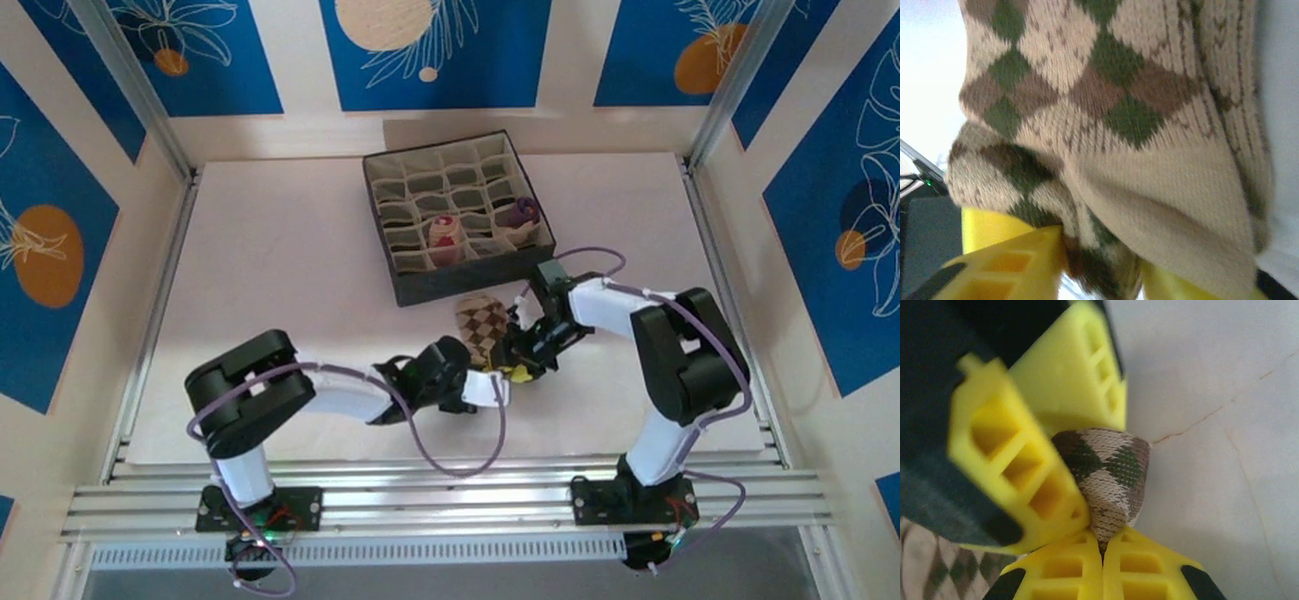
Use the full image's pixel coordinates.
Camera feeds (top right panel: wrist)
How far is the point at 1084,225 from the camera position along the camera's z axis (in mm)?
75

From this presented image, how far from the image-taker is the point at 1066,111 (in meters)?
0.074

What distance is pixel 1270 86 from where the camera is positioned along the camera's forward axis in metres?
0.048

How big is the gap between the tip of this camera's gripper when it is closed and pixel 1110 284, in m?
0.020

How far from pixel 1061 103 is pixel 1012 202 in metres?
0.038

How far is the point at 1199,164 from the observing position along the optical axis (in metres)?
0.062

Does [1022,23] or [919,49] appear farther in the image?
[919,49]

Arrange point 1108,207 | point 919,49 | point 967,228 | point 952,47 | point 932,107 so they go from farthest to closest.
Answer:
point 932,107 > point 919,49 > point 952,47 > point 967,228 > point 1108,207

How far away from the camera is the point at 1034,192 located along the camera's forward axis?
0.263ft

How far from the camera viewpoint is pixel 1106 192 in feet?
0.223

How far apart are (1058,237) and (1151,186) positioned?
0.039 meters

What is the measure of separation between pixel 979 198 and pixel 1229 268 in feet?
0.264

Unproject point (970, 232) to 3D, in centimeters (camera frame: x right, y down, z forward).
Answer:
(-4.7, 3.0, 8.8)

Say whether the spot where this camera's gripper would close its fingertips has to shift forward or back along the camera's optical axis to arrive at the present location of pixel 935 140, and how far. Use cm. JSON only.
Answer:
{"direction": "forward", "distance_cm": 18.3}

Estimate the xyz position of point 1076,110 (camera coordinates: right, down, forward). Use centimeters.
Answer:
(-0.7, -1.2, 7.3)

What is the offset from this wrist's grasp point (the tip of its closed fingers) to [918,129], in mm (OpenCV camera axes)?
(-228, -60, 211)

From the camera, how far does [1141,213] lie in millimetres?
64

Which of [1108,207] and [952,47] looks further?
[952,47]

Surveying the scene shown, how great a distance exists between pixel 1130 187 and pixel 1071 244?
2.9 cm

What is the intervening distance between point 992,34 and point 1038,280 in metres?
0.086

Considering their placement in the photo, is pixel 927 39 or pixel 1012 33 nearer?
pixel 1012 33

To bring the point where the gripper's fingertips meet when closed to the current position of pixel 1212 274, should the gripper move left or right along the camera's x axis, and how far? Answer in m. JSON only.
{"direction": "right", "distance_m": 0.027}

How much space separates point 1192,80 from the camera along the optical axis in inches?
2.30

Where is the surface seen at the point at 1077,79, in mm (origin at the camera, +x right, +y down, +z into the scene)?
(-6, -22, 75)

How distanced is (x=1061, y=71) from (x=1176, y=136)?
0.041 m

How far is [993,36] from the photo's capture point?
92mm

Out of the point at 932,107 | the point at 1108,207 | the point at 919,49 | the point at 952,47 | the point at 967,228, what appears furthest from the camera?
the point at 932,107
